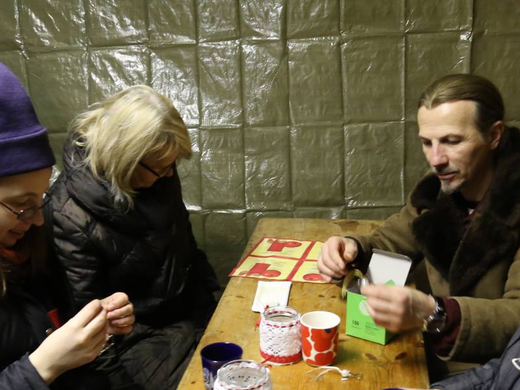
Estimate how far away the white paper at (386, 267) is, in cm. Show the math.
Opposite edges: (368, 265), (409, 274)
True size: about 13.0 cm
Size in pixels = sqrt((409 - 368)^2 + (274 - 265)^2) = 42 px
Focal length: about 640 px
Distance = focal length * true size / size in pixels = 640 * 13.0 / 42 = 198.1 cm
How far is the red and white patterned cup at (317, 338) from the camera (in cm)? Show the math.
Opposite edges: (320, 310), (320, 366)
True size: about 13.4 cm
Size in pixels = 366 - 310 = 56 px
Distance = focal length * true size / size in pixels = 640 * 13.4 / 56 = 153.1 cm
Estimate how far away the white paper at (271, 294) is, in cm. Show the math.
Opposite edges: (254, 296), (289, 296)
True size: about 10.9 cm
Size in pixels = 289 - 254 = 35 px
Distance = focal length * true size / size in pixels = 640 * 10.9 / 35 = 199.3 cm
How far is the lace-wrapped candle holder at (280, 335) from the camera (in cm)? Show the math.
Opposite edges: (279, 305), (279, 364)
True size: about 14.4 cm
Size in pixels = 364 - 305 = 59 px
Distance = focal length * true size / size in pixels = 640 * 14.4 / 59 = 156.2 cm
